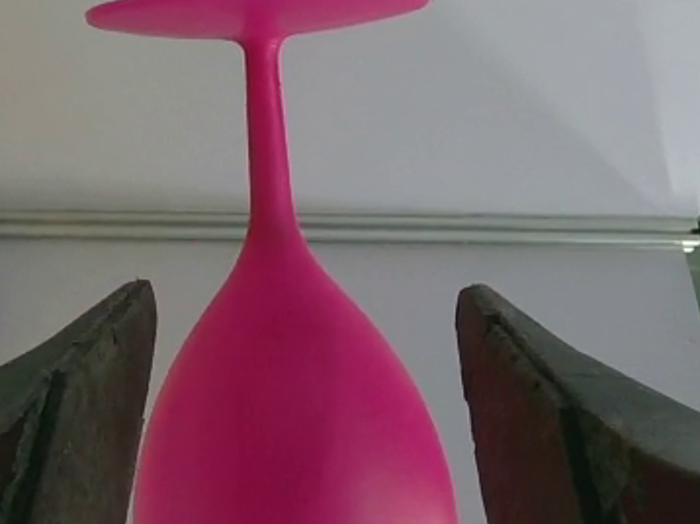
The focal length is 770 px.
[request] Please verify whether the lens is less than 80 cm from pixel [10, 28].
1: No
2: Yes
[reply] 2
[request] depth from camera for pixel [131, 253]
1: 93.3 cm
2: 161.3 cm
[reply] 1
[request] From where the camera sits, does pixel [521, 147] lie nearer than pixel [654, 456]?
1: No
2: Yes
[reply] 1
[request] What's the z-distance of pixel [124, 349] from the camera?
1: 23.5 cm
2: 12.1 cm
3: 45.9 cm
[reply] 2
